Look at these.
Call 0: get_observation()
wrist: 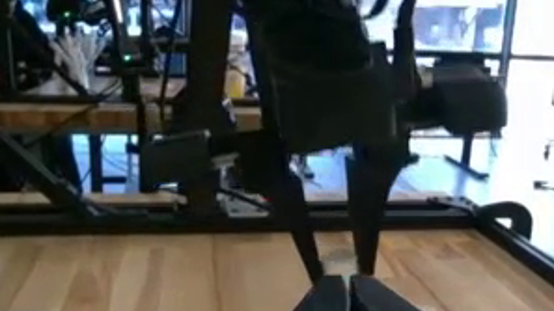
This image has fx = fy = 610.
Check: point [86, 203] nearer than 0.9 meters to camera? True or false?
true
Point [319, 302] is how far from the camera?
0.091 meters
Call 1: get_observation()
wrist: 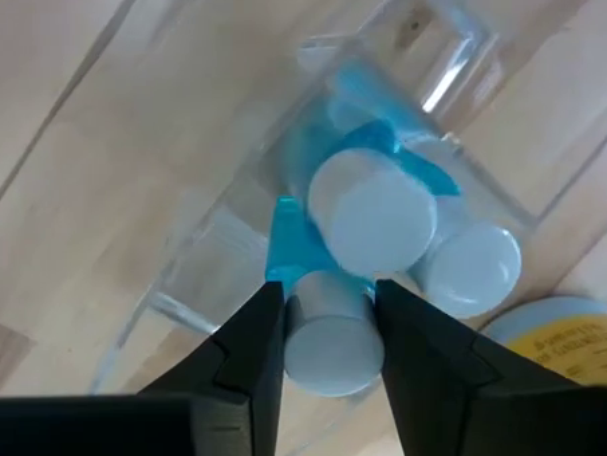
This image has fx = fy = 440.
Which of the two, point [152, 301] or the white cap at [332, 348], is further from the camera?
point [152, 301]
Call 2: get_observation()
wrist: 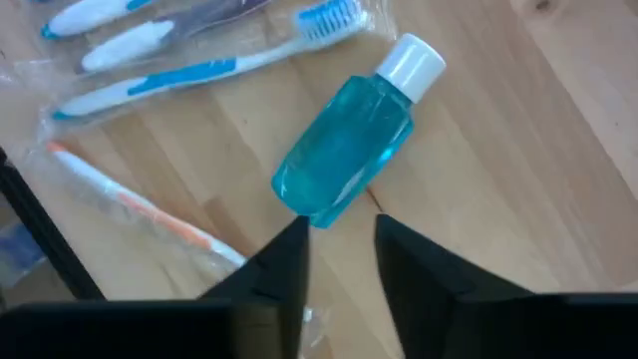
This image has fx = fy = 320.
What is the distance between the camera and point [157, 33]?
0.165 meters
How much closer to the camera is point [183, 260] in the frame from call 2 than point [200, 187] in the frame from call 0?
0.556 meters
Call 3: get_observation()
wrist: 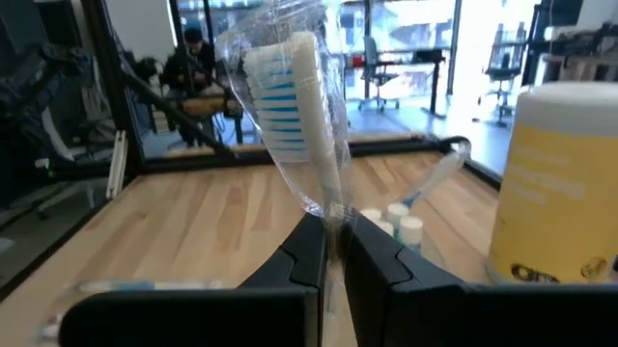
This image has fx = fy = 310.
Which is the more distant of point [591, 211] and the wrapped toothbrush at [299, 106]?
point [591, 211]
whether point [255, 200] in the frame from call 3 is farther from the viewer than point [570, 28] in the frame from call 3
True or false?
false
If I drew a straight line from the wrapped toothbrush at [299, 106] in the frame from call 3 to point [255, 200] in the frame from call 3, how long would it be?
0.505 meters
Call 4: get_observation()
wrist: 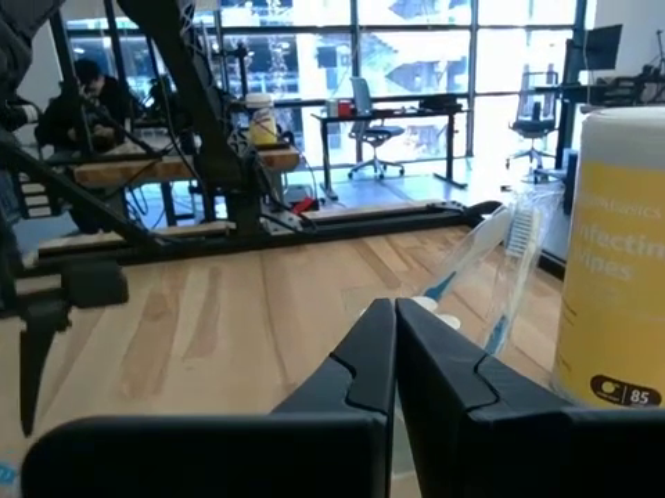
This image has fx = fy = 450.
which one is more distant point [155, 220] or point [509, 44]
point [509, 44]
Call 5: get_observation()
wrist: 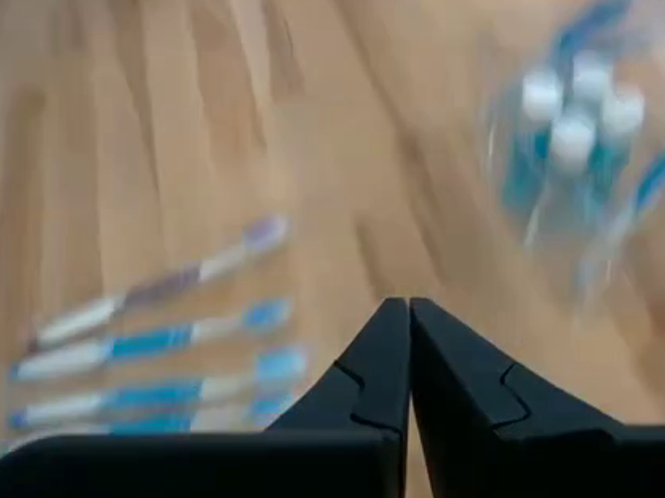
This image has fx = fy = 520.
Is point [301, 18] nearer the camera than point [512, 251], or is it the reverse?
point [512, 251]
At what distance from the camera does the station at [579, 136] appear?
0.255 meters
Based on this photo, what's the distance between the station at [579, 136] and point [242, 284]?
0.225 meters
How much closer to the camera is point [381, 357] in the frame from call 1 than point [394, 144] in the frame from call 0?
0.211 meters
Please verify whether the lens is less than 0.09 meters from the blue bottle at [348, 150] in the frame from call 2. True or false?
false
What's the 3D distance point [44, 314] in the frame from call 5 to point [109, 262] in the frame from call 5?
0.053 meters
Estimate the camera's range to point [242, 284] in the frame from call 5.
0.354 meters
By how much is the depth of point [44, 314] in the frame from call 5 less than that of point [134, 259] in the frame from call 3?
0.070 meters
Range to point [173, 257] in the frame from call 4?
0.670 meters
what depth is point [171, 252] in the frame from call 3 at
0.447 meters
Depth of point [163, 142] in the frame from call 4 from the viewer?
1.763 meters
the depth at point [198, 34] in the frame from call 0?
0.615 meters
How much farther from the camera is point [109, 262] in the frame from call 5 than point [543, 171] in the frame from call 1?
0.174 meters
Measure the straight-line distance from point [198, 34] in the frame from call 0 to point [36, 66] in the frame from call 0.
1.454 meters
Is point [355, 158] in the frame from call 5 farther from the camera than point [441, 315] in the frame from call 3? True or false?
true
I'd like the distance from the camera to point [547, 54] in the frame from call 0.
4.784 meters
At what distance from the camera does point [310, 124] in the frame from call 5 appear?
0.407 meters
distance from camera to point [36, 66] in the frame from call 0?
1.905 meters
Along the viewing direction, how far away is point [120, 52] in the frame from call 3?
0.634 meters
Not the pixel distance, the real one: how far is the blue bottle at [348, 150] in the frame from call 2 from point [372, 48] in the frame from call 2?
0.052 meters
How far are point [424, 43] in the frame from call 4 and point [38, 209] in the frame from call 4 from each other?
3.879 meters
